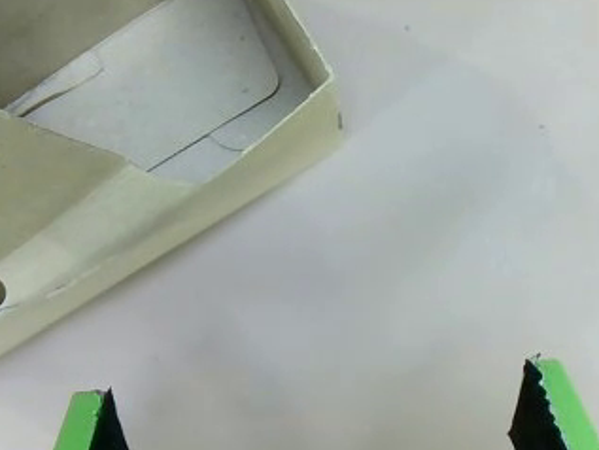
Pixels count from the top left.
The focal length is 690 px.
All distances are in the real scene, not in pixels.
Now find how far pixel (x=254, y=443) is from pixel (x=584, y=439).
~15.1cm
what's the gap in depth from pixel (x=584, y=439) to pixel (x=480, y=350)
~12.2cm
Camera distance of pixel (x=42, y=367)?
~24.7cm
What's the z-distance of pixel (x=53, y=362) from the camera?
~24.7cm
what depth is pixel (x=356, y=259) at
~23.6cm
How far does pixel (x=254, y=443) lie from the point of view of this shot?
~23.7cm
Distance of pixel (x=329, y=0) from the lens?
~24.1cm
